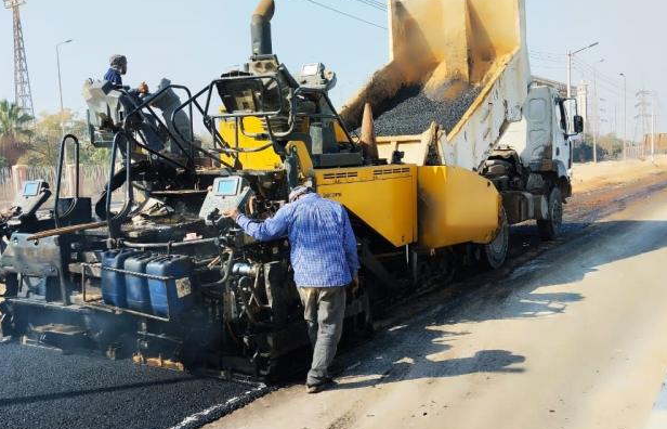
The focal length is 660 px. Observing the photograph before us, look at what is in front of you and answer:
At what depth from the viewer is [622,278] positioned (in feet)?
26.6

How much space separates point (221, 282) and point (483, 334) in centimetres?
253

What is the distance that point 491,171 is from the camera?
1075 centimetres

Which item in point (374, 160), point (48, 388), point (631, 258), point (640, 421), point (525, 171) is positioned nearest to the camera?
point (640, 421)

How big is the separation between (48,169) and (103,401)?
20655mm

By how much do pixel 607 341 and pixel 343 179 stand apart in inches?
104

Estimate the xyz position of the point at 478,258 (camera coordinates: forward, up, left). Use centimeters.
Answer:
(878, -58, -190)

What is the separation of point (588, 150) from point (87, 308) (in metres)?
57.8

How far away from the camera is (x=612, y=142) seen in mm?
68258

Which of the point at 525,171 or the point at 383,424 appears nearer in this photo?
the point at 383,424

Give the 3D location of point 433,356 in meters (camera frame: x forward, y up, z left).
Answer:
(5.40, -1.16, -0.81)

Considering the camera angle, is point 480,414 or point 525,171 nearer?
point 480,414

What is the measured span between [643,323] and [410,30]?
18.8 ft

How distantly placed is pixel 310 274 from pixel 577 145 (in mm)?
52592

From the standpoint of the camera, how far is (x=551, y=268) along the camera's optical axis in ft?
29.2

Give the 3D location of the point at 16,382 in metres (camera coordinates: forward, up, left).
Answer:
(4.91, -1.26, 2.37)

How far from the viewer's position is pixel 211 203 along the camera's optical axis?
5.09m

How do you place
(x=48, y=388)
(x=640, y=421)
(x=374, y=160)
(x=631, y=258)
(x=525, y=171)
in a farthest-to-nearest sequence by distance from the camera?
1. (x=525, y=171)
2. (x=631, y=258)
3. (x=374, y=160)
4. (x=48, y=388)
5. (x=640, y=421)

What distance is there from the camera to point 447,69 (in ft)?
32.5

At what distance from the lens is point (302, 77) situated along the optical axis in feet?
22.2

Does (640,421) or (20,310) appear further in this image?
(20,310)

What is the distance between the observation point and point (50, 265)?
5359 mm

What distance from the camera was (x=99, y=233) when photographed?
571 cm
